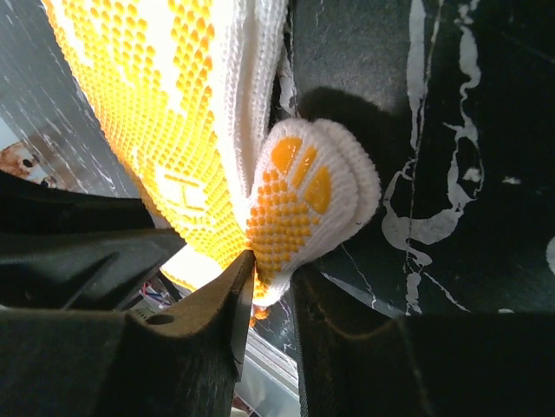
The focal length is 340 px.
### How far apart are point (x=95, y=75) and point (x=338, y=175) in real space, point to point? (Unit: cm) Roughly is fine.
About 11 cm.

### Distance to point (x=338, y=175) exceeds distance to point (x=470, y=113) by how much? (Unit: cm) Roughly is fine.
About 2 cm.

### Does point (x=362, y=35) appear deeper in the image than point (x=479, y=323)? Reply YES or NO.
YES.

